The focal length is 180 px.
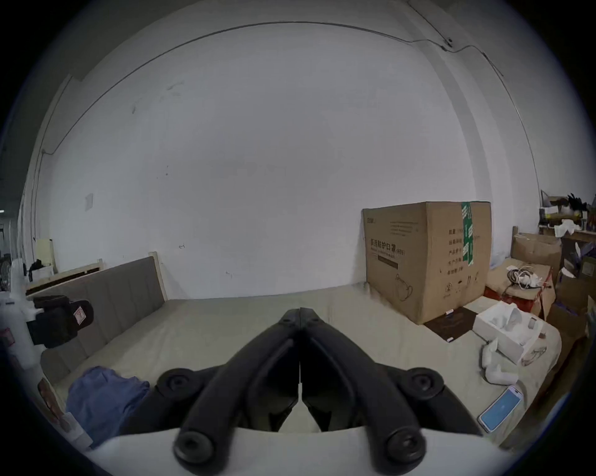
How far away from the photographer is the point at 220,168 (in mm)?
1032

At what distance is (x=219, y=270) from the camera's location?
3.588 ft

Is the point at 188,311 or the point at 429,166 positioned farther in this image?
the point at 429,166

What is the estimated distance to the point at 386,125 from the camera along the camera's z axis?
1035 millimetres

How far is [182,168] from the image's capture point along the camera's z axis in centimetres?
101.4

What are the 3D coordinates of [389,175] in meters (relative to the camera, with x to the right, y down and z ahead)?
(0.636, -0.440, 1.074)

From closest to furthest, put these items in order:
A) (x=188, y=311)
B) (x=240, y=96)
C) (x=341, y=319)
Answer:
(x=341, y=319)
(x=188, y=311)
(x=240, y=96)

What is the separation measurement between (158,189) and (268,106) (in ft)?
3.301

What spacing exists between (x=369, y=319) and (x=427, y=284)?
29.0cm

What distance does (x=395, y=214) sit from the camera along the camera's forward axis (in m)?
0.731

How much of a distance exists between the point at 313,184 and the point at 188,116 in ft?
3.647

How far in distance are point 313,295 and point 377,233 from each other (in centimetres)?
52.9

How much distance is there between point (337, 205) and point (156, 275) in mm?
1383

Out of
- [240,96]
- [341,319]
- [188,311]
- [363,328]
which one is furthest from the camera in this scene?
[240,96]

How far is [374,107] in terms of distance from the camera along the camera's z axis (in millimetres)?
1014

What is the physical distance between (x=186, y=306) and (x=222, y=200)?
74.8 cm

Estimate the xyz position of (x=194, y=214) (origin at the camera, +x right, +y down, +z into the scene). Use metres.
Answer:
(-0.696, -0.157, 1.052)

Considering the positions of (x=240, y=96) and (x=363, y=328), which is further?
(x=240, y=96)

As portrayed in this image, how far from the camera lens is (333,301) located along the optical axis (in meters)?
0.930

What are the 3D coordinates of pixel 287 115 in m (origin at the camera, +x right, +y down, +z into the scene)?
(-0.068, -0.838, 1.016)

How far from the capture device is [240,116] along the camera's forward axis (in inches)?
39.30

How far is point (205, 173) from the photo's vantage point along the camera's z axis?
3.375ft
